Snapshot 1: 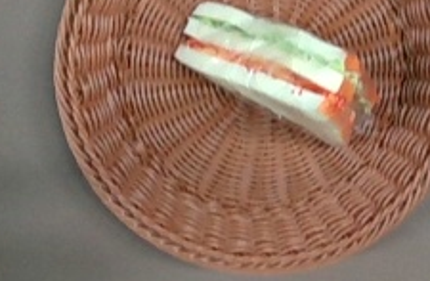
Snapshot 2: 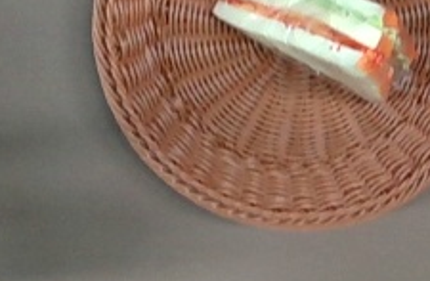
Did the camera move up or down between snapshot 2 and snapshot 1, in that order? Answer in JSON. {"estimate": "up"}
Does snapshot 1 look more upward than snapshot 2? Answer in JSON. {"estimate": "yes"}
